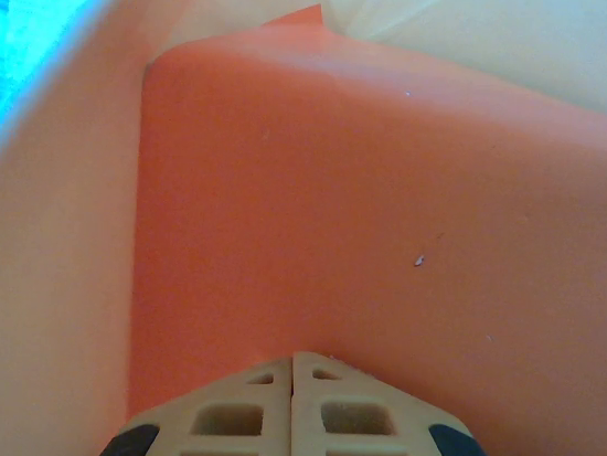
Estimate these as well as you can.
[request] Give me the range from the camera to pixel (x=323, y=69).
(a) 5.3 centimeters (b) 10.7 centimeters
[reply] (b) 10.7 centimeters
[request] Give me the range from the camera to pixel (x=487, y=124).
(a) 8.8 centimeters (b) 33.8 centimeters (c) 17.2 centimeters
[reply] (a) 8.8 centimeters
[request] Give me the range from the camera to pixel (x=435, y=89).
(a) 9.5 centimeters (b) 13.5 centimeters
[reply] (a) 9.5 centimeters
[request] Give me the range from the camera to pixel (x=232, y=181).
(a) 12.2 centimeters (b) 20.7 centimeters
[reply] (a) 12.2 centimeters
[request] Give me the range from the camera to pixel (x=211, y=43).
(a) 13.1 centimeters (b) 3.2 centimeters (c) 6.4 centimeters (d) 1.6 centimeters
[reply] (a) 13.1 centimeters
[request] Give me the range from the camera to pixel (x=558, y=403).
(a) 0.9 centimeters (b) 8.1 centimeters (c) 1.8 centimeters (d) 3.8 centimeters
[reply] (b) 8.1 centimeters
